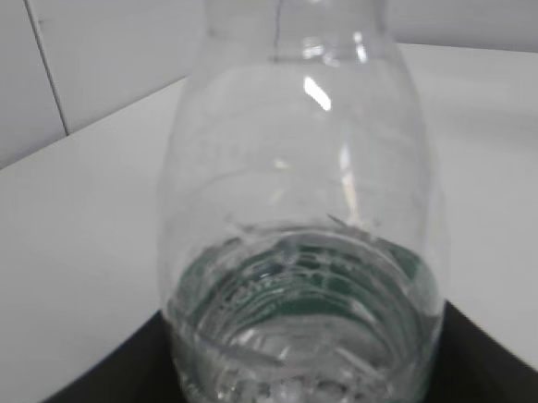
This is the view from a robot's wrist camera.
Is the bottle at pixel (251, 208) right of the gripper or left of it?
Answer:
Left
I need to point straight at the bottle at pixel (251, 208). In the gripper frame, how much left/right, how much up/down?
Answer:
Left: 0.032 m, then down: 0.037 m
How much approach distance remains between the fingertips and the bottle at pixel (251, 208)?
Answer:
0.165 m
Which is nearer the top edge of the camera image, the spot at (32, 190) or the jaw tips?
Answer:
The spot at (32, 190)
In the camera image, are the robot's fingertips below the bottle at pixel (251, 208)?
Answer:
Yes
